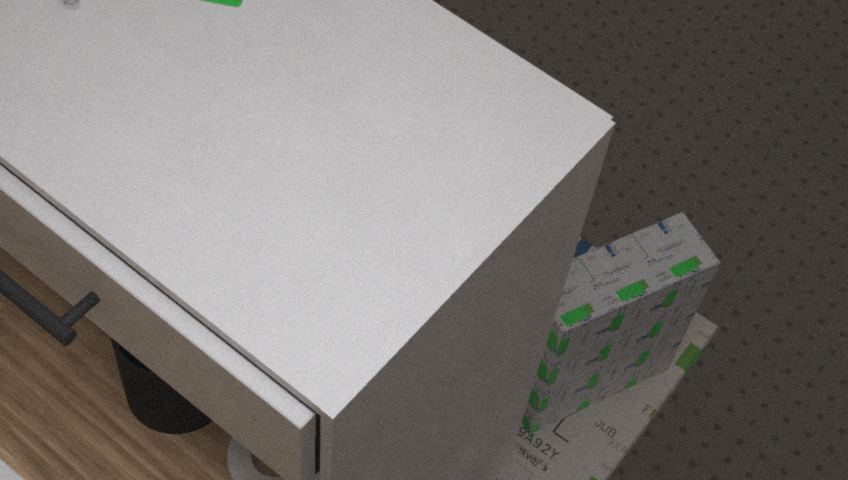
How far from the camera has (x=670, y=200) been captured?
7.191 ft

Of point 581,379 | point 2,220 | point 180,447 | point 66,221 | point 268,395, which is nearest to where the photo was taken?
point 268,395

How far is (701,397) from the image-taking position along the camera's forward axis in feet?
6.532

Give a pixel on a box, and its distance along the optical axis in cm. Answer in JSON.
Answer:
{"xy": [620, 318], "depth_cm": 113.8}

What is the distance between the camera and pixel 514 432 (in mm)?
1181

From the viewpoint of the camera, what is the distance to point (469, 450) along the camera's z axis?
1055 mm

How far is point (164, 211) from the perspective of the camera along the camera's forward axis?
0.755 m

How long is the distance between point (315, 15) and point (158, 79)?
0.112 meters

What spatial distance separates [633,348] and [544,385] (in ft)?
0.322

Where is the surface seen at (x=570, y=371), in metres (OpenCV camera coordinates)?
(0.133, 0.120, 1.183)

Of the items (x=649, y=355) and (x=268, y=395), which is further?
(x=649, y=355)

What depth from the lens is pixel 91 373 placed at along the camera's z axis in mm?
918

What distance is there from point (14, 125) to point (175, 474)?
26.1 centimetres

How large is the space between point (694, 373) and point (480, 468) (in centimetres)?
94.3

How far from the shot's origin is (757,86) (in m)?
2.346

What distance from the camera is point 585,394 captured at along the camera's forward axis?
125.5 centimetres

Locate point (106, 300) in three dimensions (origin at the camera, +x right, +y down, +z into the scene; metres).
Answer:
(-0.189, 0.036, 0.776)

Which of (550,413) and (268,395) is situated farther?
(550,413)
